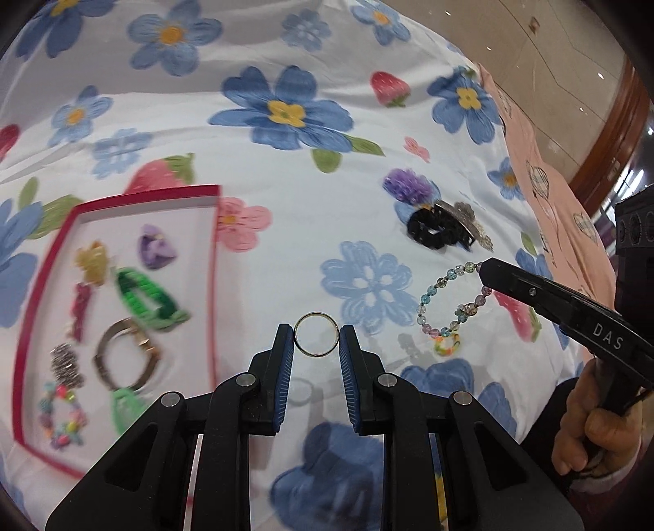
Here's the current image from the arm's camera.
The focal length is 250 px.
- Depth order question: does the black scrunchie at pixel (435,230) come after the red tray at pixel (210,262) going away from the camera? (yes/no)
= Yes.
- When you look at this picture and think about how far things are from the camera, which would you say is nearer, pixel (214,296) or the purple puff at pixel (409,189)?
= pixel (214,296)
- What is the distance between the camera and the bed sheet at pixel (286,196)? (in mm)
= 302
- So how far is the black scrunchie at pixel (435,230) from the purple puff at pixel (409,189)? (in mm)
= 81
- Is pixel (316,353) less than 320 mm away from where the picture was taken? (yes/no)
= Yes.
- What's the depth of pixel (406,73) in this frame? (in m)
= 0.472
